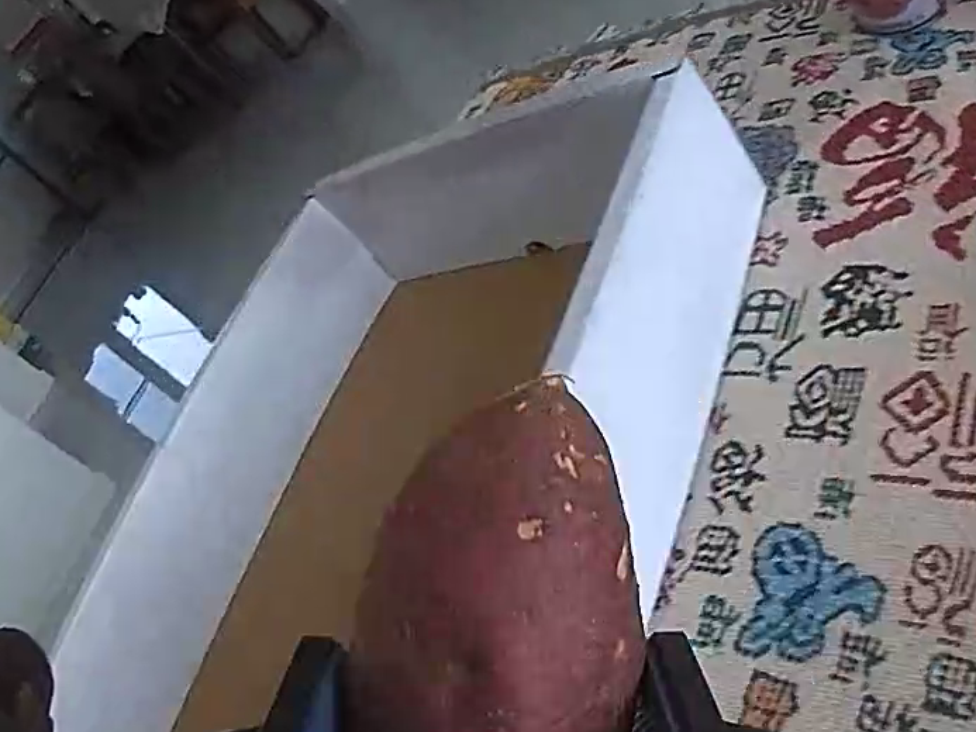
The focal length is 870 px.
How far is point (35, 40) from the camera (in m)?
4.773
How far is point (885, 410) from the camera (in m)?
0.341
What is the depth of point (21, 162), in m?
4.850
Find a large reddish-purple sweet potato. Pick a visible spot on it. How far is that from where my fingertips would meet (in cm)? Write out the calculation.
Where the fingertips would meet: at (493, 675), depth ~ 12.9 cm
Large reddish-purple sweet potato: at (500, 639), depth ~ 9.6 cm
Ahead = object depth - fingertip depth = 9.6 - 12.9 = -3.3 cm
Right of the fingertips ~ 0.0 cm
Down from the fingertips ~ -1.4 cm
Straight-line distance = sqrt(ahead**2 + right**2 + down**2) = sqrt((-3.3)**2 + 0.0**2 + (-1.4)**2) = 3.6 cm
